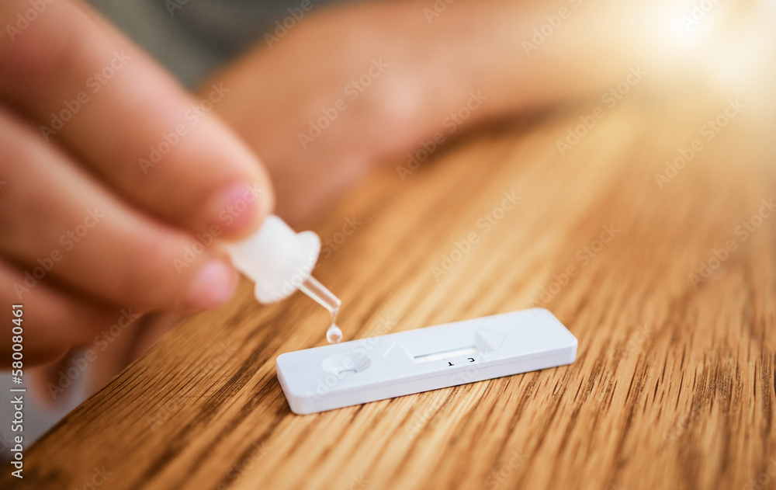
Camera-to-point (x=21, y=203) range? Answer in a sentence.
The distance between the lens and point (x=21, y=203) is 20.1 cm.
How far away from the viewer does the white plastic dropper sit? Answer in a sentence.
Relative to the camera, the white plastic dropper sits at a depth of 19.1 cm.
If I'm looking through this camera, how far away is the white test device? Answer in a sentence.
The estimated depth of the white test device from the camera is 19.5 cm.
